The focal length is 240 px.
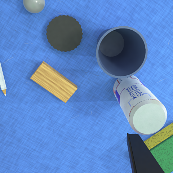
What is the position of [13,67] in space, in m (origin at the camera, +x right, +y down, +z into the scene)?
(-0.124, -0.033, 0.413)

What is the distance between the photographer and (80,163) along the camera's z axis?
48.3 cm

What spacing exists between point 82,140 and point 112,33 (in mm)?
216

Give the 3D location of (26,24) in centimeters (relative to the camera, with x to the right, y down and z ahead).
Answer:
(-9.7, -10.1, 39.3)

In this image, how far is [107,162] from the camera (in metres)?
0.487

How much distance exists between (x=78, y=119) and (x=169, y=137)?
0.177m

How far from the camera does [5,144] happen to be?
0.458 m

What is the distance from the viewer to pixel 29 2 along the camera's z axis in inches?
13.88

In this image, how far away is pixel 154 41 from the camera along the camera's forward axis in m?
0.414

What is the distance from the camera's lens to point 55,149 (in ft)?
1.537

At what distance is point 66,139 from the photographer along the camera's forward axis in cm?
46.3

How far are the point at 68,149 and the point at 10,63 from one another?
0.650 feet

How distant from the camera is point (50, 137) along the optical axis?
0.460 m

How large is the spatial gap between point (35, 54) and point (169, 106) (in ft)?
0.888
